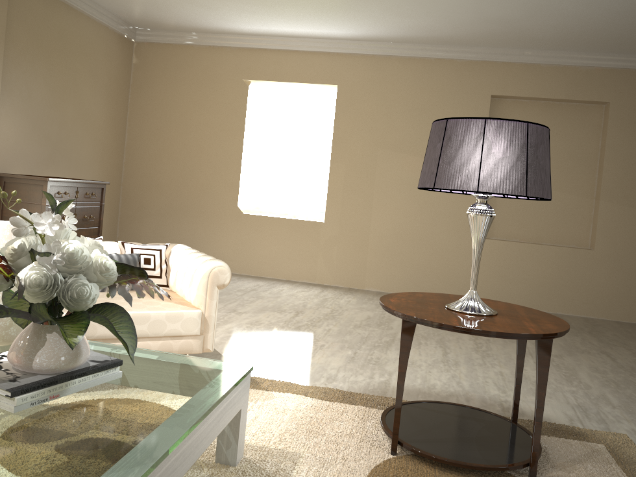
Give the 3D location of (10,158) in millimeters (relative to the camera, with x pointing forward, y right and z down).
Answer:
(4291, -2316, -607)

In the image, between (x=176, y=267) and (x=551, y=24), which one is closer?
(x=176, y=267)

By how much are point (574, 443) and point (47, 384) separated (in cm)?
190

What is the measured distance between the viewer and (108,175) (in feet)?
18.6

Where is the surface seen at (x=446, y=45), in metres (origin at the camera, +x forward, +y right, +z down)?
(5.26, 1.20, -1.80)

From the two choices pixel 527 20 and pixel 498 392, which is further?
pixel 527 20

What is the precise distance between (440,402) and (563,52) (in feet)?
12.9

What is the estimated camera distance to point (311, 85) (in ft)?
18.5

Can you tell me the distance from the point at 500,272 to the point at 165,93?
374 centimetres

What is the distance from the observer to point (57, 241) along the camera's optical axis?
1431mm

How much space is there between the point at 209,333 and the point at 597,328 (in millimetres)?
3567

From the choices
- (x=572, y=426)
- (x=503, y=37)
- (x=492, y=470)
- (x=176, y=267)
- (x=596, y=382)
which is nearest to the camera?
(x=492, y=470)

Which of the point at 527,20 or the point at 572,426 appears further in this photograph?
the point at 527,20

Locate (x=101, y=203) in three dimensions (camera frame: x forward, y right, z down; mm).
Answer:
(4793, -1813, -294)

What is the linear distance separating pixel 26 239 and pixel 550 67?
493 centimetres

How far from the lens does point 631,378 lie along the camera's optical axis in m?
3.35

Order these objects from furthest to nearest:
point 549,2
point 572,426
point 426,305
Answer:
point 549,2 → point 572,426 → point 426,305

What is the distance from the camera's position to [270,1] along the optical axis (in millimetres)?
4497

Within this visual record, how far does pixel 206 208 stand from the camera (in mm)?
5805

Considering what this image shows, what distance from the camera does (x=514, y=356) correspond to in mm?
3583

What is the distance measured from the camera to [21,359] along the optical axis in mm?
1454

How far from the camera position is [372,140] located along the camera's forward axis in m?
5.48

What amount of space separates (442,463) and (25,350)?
1361 millimetres
